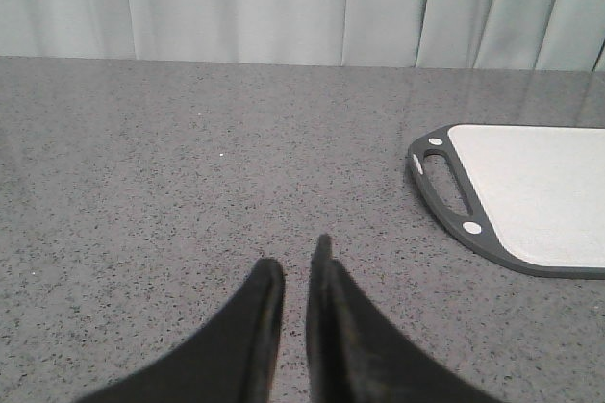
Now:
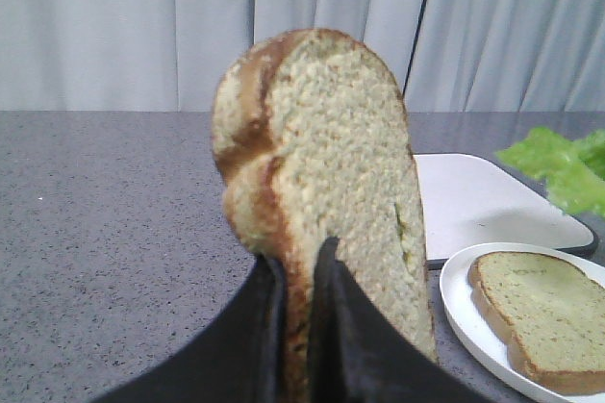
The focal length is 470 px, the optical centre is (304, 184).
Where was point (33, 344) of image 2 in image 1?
[220, 302]
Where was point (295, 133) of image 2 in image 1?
moved
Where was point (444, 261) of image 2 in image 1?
out of view
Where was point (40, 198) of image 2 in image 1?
[221, 154]
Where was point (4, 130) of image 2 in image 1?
[187, 82]
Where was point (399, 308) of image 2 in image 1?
out of view
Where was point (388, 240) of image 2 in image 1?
out of view
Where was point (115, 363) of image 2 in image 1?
[293, 333]
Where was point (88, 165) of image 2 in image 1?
[260, 123]
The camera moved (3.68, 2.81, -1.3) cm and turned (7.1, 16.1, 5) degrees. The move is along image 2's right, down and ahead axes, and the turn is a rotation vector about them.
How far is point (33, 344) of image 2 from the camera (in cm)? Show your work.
Same point in image 1: (220, 302)
Lens distortion: small
Without the rotation = (220, 302) rotated by (-7.1, -16.1, -5) degrees = (81, 396)
Disparity in y = 396 - 344 = 52 px
Pixels from centre = 396 - 184 = 212 px
Depth = (focal length * move down - pixels from centre * move ahead) / disparity = (470 * 2.81 - 212 * (-1.3)) / 52 = (1320.7 - (-275.6)) / 52 = 1596.3 / 52 = 30.7 cm
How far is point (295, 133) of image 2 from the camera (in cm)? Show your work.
Same point in image 1: it moved, so can't triangulate
Depth: about 11.7 cm
